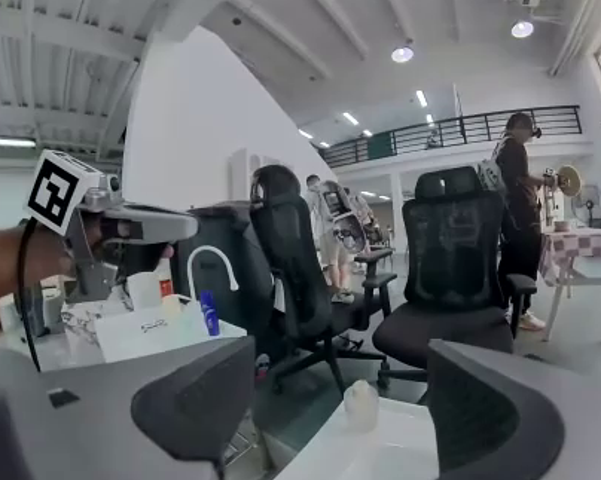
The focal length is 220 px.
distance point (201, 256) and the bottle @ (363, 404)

3.8 ft

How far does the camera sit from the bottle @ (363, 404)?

1.2 ft

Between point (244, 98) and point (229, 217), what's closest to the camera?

point (229, 217)

